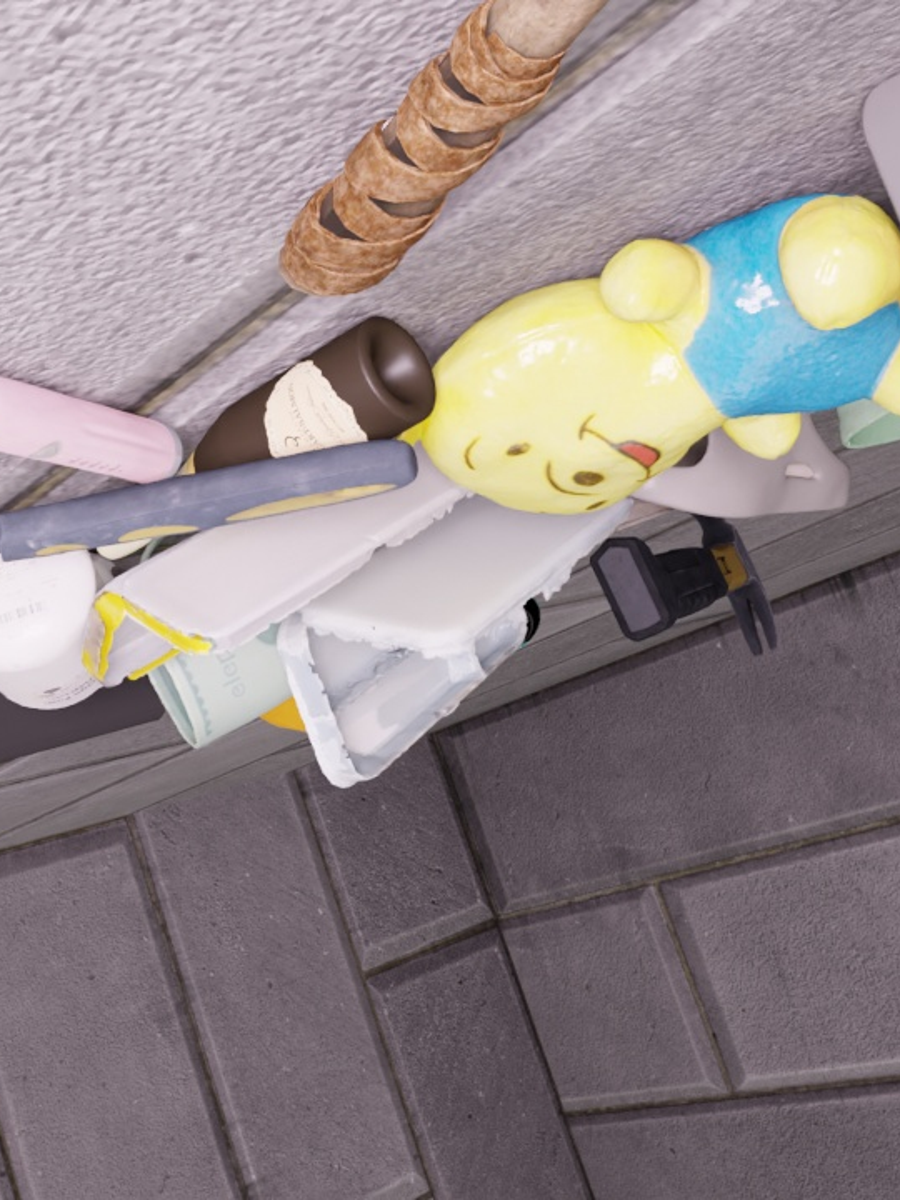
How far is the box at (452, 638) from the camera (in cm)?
76.0
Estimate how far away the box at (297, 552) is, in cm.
70.9
